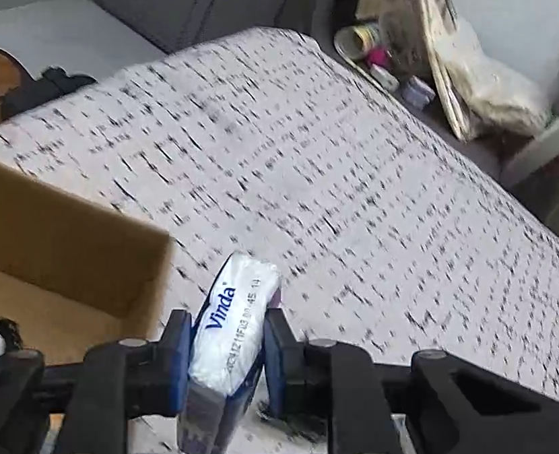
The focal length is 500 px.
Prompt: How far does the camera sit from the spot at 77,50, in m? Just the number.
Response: 1.281

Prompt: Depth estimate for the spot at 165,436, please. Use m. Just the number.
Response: 0.284

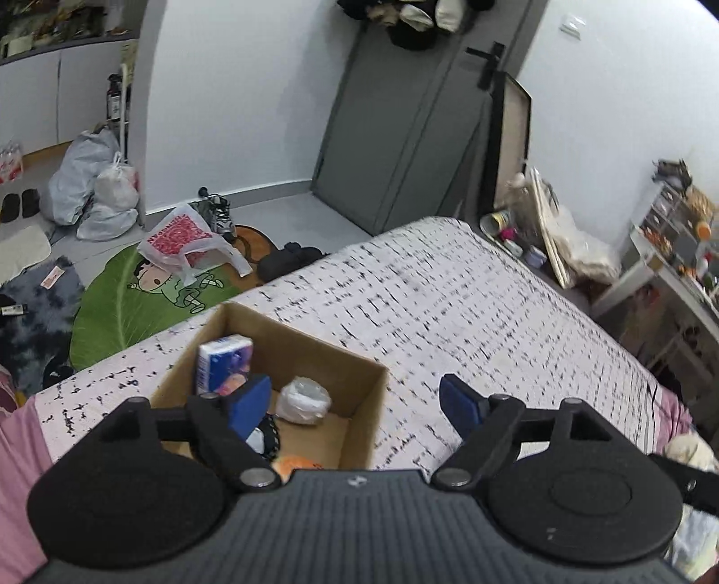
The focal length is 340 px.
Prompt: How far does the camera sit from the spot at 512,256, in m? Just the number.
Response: 0.784

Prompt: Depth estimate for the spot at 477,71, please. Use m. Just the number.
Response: 0.970

